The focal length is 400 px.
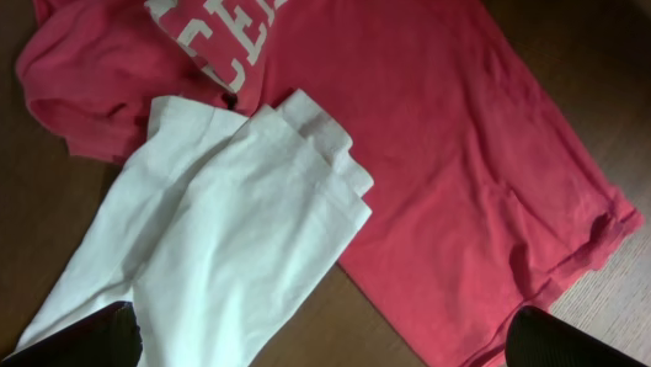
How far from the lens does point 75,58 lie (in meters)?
0.287

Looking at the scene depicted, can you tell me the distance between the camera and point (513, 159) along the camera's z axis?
0.350 metres

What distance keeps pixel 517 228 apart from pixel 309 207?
0.188 metres

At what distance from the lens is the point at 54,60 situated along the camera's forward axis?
285mm

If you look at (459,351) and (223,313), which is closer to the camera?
(223,313)

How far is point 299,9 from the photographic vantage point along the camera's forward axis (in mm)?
321

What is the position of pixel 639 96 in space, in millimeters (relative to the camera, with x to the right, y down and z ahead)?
(290, -80, 367)

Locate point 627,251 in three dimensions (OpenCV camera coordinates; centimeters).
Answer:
(28.1, 6.4, 37.1)

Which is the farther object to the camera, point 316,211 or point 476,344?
point 476,344

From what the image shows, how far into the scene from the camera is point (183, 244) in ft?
0.961

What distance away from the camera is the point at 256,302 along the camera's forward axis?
0.312 metres

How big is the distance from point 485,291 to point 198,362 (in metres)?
0.245

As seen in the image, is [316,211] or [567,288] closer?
[316,211]

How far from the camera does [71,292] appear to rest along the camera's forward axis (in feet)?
1.009

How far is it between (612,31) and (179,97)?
15.09 inches

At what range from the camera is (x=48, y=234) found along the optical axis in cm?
30.8

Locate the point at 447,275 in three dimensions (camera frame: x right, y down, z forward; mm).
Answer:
(105, 79, 347)

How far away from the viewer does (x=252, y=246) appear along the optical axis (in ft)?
1.005

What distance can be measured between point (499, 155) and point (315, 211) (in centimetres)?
17.0

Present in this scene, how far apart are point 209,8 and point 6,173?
207 mm

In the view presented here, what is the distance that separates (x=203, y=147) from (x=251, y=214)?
0.207 ft
